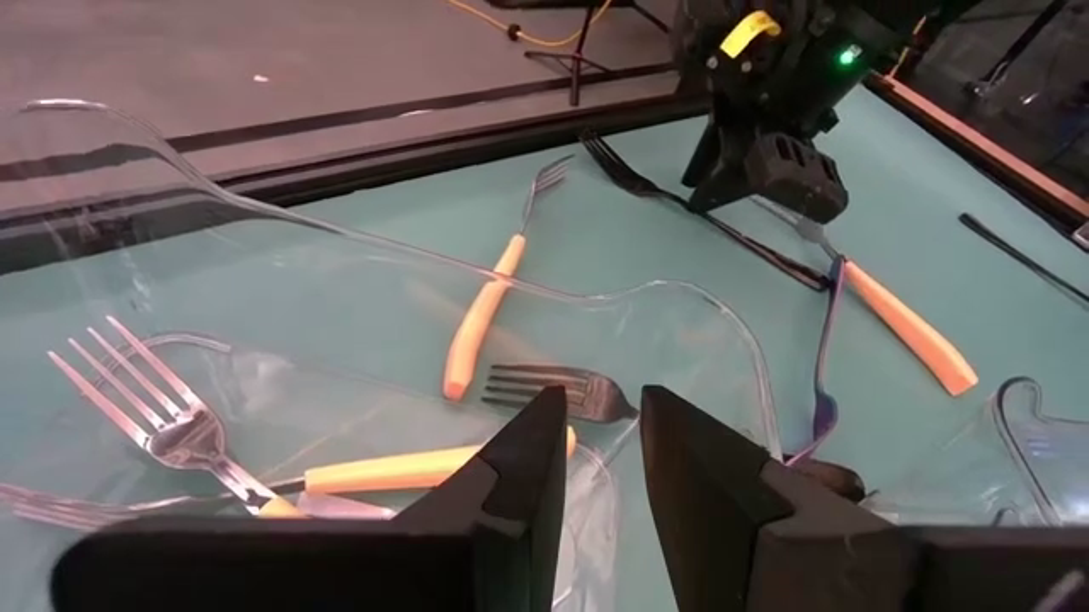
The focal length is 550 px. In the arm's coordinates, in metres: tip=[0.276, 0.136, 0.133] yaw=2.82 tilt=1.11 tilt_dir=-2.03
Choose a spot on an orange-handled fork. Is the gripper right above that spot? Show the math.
Orange-handled fork: at (409, 466)
Where the gripper would land: (478, 602)
Gap right in the picture ≈ -0.035 m
Gap up in the picture ≈ 0.042 m
Picture right, in the arm's axes = (cos(yaw), sin(yaw)) = (cos(2.82), sin(2.82)) = (-0.949, 0.316)
Picture up, in the arm's axes = (-sin(yaw), cos(yaw)) = (-0.316, -0.949)
Move = gap right × picture right + gap up × picture up = -0.035 × (-0.949, 0.316) + 0.042 × (-0.316, -0.949) = (0.020, -0.051) m
Goal = tip + move = (0.276, 0.136) + (0.020, -0.051) = (0.296, 0.085) m
Length of the move = √(0.020² + (-0.051)²) = 0.055 m
Lined up (within 0.02 m)? 0.055 ≥ 0.02, so no
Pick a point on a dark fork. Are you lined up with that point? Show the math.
Dark fork: at (795, 267)
Where the gripper would land: (478, 602)
Gap right in the picture ≈ 0.204 m
Gap up in the picture ≈ 0.228 m
Picture right, in the arm's axes = (cos(yaw), sin(yaw)) = (cos(2.82), sin(2.82)) = (-0.949, 0.316)
Picture up, in the arm's axes = (-sin(yaw), cos(yaw)) = (-0.316, -0.949)
Move = gap right × picture right + gap up × picture up = 0.204 × (-0.949, 0.316) + 0.228 × (-0.316, -0.949) = (-0.266, -0.152) m
Goal = tip + move = (0.276, 0.136) + (-0.266, -0.152) = (0.010, -0.016) m
Length of the move = √((-0.266)² + (-0.152)²) = 0.306 m
Lined up (within 0.02 m)? 0.306 ≥ 0.02, so no
